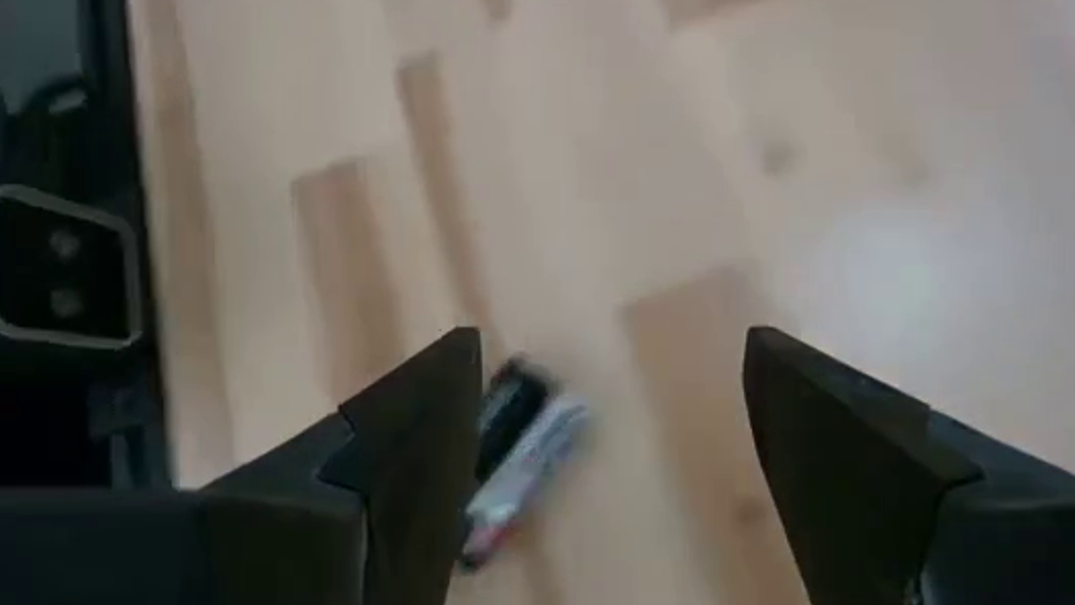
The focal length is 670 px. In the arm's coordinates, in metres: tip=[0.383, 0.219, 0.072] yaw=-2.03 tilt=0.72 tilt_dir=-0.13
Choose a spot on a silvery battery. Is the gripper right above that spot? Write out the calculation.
Silvery battery: at (546, 444)
Where the gripper would land: (666, 398)
Offset right in the picture ~ -0.031 m
Offset up in the picture ~ -0.012 m
Picture right, in the arm's axes = (cos(yaw), sin(yaw)) = (cos(-2.03), sin(-2.03)) = (-0.443, -0.896)
Picture up, in the arm's axes = (-sin(yaw), cos(yaw)) = (0.896, -0.443)
Move = offset right * picture right + offset up * picture up = -0.031 * (-0.443, -0.896) + (-0.012) * (0.896, -0.443) = (0.003, 0.033) m
Goal = tip + move = (0.383, 0.219) + (0.003, 0.033) = (0.386, 0.252) m
Length of the move = sqrt(0.003**2 + 0.033**2) = 0.033 m
Lined up (within 0.02 m)? 0.033 >= 0.02, so no
